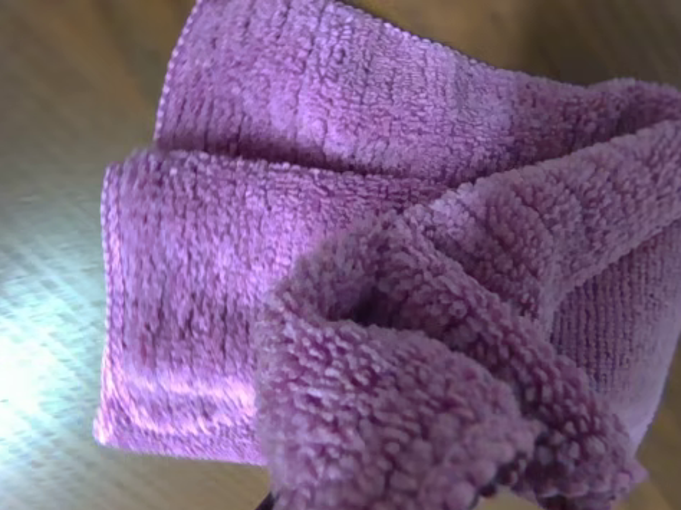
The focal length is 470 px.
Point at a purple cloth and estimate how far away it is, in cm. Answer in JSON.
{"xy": [413, 223], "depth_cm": 9.7}
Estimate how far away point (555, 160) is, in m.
0.104
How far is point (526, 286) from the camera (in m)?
0.095
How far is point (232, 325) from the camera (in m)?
0.112
